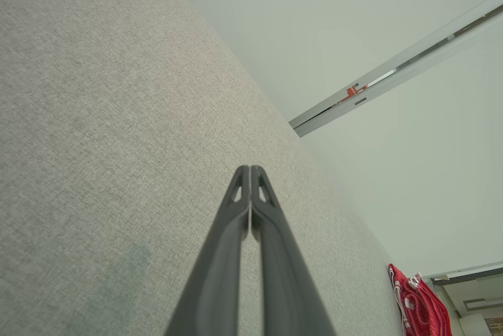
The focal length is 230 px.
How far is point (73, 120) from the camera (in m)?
0.147
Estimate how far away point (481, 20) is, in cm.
50.2
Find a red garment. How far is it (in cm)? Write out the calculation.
Pixel: (425, 316)
Endpoints: (398, 305), (436, 295)
Size in pixels = sqrt((436 - 398)^2 + (305 - 295)^2) = 39 px
Physical size: about 7.3 cm
Distance = focal length * physical size / size in pixels = 230 * 7.3 / 39 = 43.1 cm
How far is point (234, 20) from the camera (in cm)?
63.9
